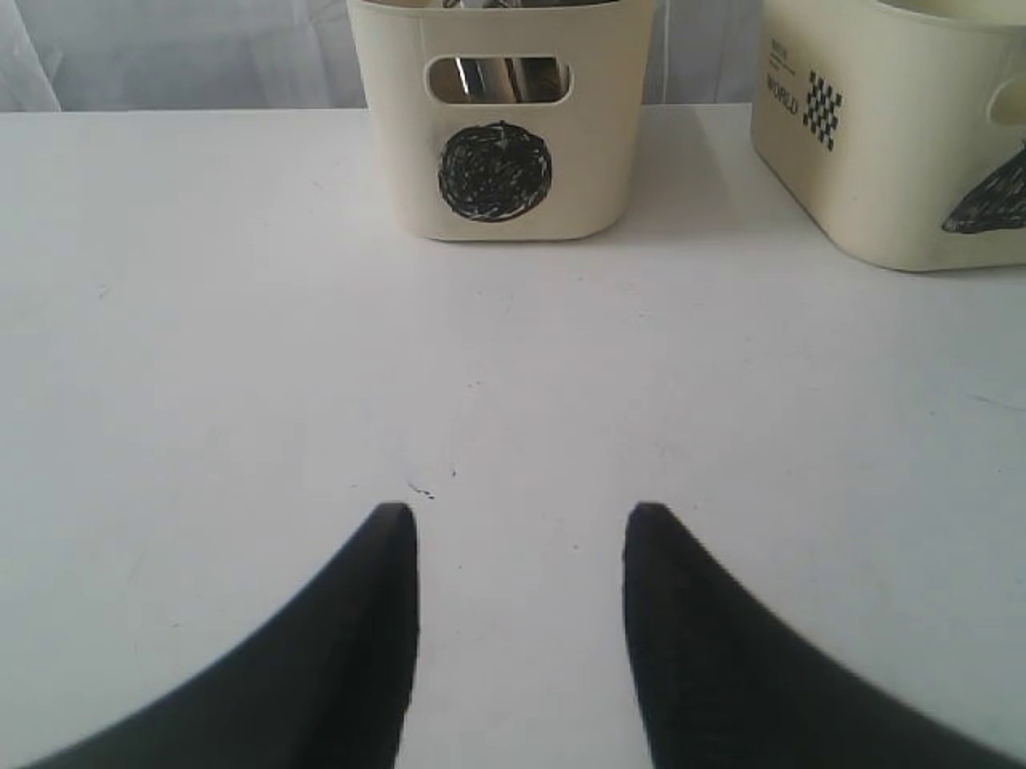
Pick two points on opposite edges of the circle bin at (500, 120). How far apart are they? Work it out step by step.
True size ≈ 15.5 cm
Opposite edges: (374, 120), (638, 120)
Apparent size = 638 - 374 = 264 px
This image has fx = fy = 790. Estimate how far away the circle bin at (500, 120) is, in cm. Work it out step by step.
Distance from the camera = focal length * true size / apparent size = 790 * 15.5 / 264 = 46.4 cm
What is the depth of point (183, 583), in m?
0.297
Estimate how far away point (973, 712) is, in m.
0.253
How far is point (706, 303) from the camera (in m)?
0.444
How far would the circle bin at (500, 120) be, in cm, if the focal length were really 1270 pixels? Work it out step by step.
Distance from the camera = focal length * true size / apparent size = 1270 * 15.5 / 264 = 74.6 cm
